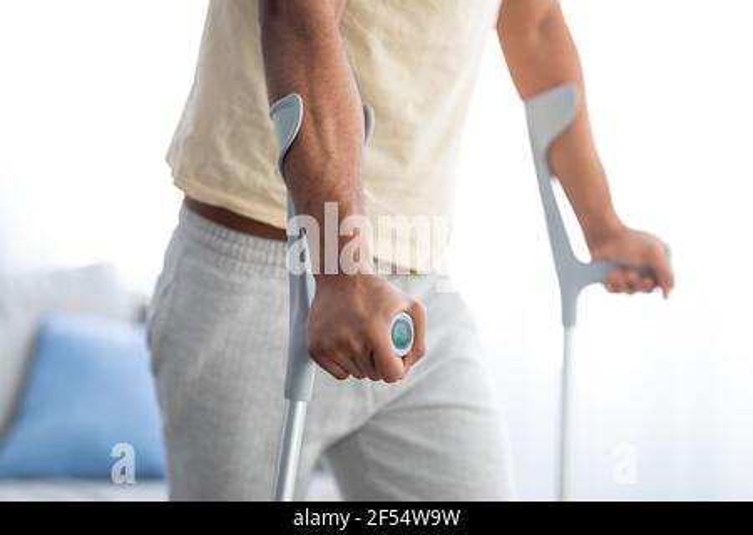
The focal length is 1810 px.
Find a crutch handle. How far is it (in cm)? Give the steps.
Location: (307, 281)
Endpoints: (297, 94), (310, 398)
Size in pixels = sqrt((310 - 297)^2 + (398 - 94)^2) = 304 px
Physical size ≈ 29.2 cm
Distance = focal length * physical size / size in pixels = 1810 * 29.2 / 304 = 173.9 cm
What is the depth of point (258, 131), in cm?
191.5
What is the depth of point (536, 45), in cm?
227.6
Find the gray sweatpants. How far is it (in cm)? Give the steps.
Location: (342, 418)
Endpoints: (151, 325), (506, 462)
Size in pixels = sqrt((506 - 151)^2 + (462 - 325)^2) = 381 px
Physical size ≈ 40.9 cm
Distance = focal length * physical size / size in pixels = 1810 * 40.9 / 381 = 194.3 cm
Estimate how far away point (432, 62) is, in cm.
198.2
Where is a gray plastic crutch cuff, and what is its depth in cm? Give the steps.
Location: (541, 141)
Endpoints: (544, 92), (576, 321)
Size in pixels = sqrt((576 - 544)^2 + (321 - 92)^2) = 231 px
Physical size ≈ 28.4 cm
Distance = focal length * physical size / size in pixels = 1810 * 28.4 / 231 = 222.5 cm
